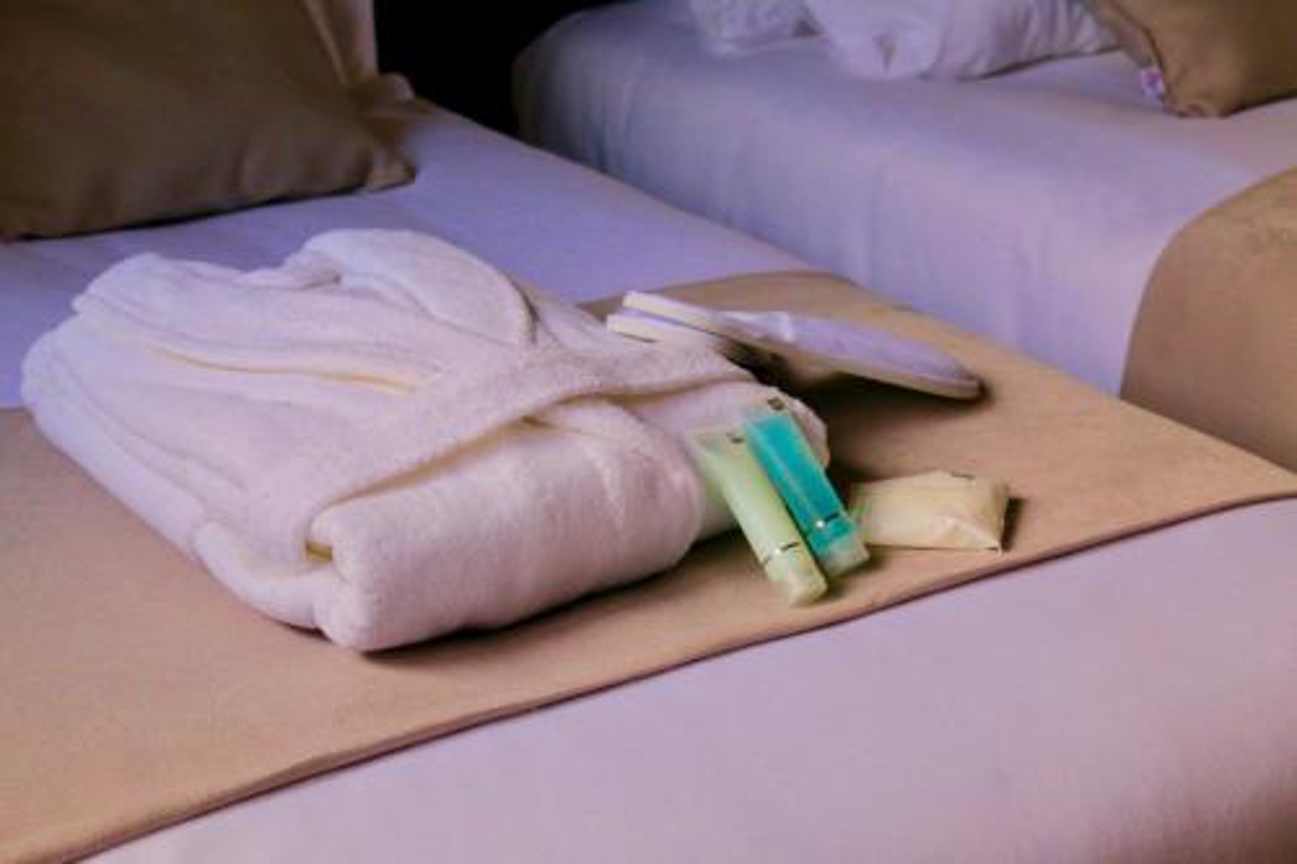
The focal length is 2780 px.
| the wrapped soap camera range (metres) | 1.43 |
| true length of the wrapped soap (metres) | 0.08 |
